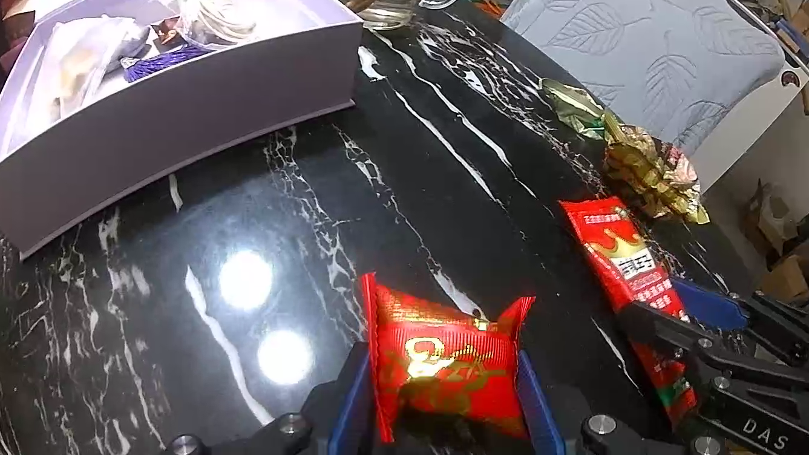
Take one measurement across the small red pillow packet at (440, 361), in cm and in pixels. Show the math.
Actual size ~ 4.4 cm
Edges: (370, 357), (516, 366)
Apparent size = sqrt((516 - 370)**2 + (366 - 357)**2) = 146 px
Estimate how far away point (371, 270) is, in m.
0.158
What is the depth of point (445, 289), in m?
0.163
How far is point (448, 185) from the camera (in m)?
0.197
